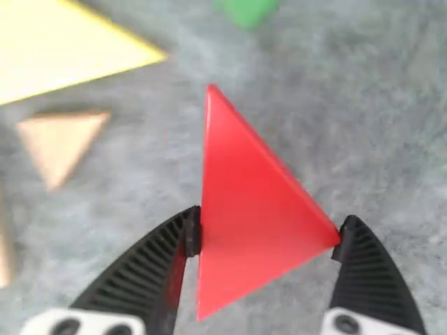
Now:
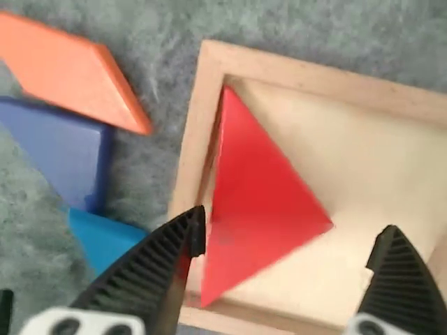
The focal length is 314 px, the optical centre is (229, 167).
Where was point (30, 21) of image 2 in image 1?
out of view
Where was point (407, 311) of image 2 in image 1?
on the gripper
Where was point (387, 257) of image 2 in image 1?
on the gripper
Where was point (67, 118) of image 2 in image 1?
out of view
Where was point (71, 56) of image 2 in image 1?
out of view
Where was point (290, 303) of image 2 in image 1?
out of view
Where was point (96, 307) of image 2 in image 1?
on the gripper
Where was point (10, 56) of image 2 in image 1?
out of view
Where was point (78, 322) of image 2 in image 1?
on the gripper
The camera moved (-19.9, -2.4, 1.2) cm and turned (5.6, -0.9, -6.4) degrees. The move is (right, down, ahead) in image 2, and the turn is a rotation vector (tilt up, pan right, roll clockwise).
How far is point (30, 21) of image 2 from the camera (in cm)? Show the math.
In image 1: out of view, so can't triangulate
Depth ≈ 11.9 cm
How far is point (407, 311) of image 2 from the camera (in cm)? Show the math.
In image 1: it moves with the camera, so can't triangulate
Depth ≈ 7.9 cm
